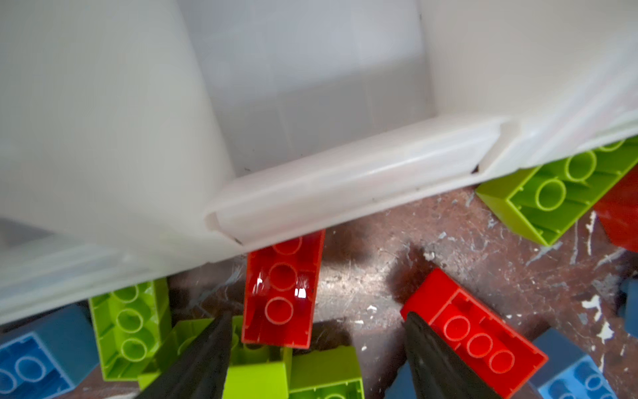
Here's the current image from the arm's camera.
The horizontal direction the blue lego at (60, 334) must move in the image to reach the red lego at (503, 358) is right.
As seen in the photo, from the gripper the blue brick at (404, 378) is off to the right.
